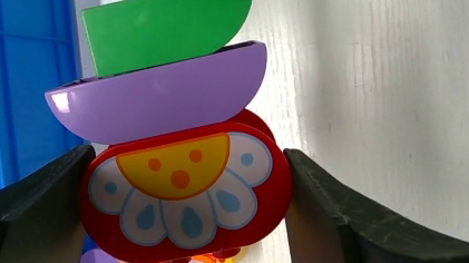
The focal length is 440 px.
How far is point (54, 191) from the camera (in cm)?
10.8
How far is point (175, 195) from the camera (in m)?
0.127
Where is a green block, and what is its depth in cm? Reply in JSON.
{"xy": [166, 27], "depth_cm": 11.9}
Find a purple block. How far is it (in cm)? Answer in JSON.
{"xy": [157, 98], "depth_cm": 12.2}
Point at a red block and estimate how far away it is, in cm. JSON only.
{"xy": [185, 173], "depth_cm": 12.6}
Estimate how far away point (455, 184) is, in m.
0.235
